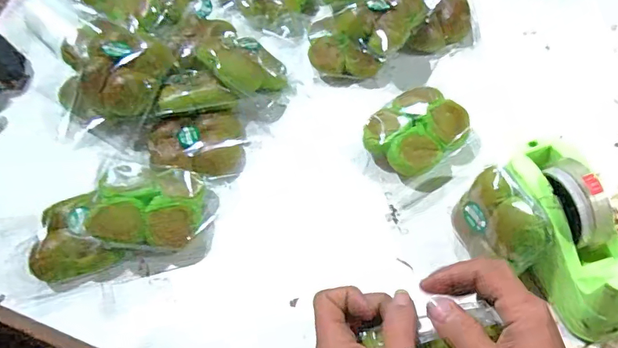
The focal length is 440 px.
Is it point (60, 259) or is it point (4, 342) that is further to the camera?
point (4, 342)

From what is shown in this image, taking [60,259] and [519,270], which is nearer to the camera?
[519,270]

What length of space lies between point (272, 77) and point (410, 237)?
31.8 centimetres

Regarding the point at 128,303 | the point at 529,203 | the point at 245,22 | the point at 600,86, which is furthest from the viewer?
the point at 245,22

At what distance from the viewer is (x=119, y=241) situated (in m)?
0.538

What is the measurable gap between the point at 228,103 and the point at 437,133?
299mm

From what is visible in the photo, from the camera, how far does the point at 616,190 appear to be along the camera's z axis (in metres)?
0.510

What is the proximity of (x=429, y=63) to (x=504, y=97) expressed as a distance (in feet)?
0.399

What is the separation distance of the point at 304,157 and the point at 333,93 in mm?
119

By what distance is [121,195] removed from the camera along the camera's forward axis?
543 millimetres

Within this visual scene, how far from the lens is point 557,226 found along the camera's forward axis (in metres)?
0.403

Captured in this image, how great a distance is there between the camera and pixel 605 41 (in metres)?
0.638

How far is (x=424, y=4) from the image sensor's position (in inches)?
26.43

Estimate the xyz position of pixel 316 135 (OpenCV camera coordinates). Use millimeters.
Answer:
(13, -53, 637)

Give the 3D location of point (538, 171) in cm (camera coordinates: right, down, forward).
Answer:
(23.1, -0.3, 42.3)

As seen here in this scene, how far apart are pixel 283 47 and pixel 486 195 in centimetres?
40.9

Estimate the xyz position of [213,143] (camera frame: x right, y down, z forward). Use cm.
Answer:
(-12.7, -4.0, 63.2)

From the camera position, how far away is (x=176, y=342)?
0.504 metres

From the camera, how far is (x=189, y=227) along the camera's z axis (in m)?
0.562

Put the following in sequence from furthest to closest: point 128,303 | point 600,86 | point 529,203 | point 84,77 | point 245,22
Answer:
point 245,22, point 84,77, point 600,86, point 128,303, point 529,203

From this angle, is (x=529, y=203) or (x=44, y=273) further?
(x=44, y=273)

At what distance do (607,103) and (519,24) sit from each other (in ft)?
0.627

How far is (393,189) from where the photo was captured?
56.4 cm
